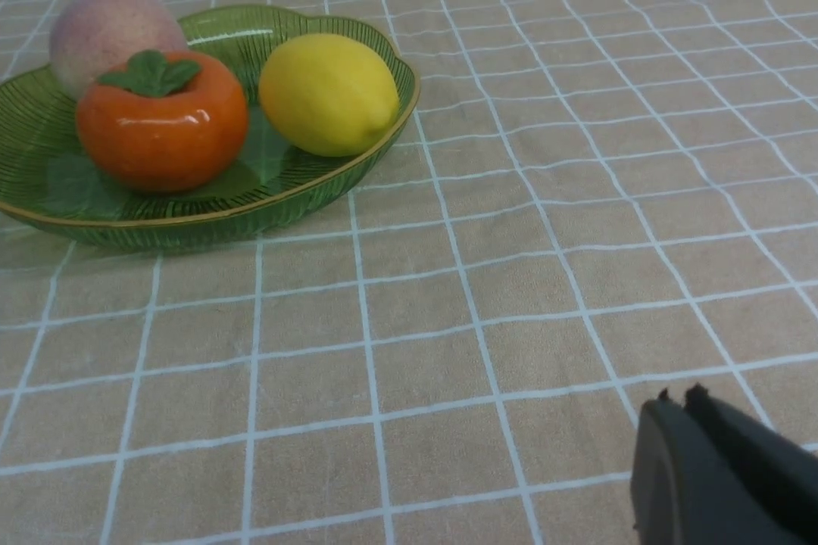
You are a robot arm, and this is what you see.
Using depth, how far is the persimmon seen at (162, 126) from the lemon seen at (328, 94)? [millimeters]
Best guess: 83 mm.
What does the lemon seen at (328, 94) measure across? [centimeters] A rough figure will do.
It measures about 7 cm.
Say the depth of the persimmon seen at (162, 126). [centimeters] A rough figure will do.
About 34 cm from the camera.
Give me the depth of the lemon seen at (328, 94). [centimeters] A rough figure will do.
Close to 35 cm.
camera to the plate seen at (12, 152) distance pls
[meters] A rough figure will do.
It's about 0.39 m away.
